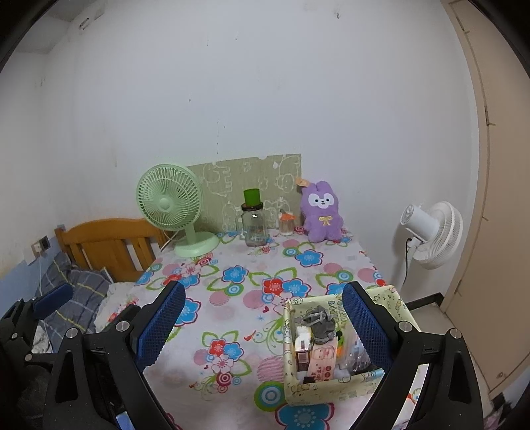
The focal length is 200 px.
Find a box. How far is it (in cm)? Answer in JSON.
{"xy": [318, 387], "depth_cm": 16.5}
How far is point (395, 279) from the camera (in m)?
0.91
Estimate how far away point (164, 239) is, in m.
0.80
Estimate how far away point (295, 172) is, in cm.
72.3
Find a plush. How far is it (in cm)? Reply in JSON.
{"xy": [321, 212], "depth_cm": 65.2}
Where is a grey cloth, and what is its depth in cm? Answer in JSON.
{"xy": [318, 322], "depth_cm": 25.8}
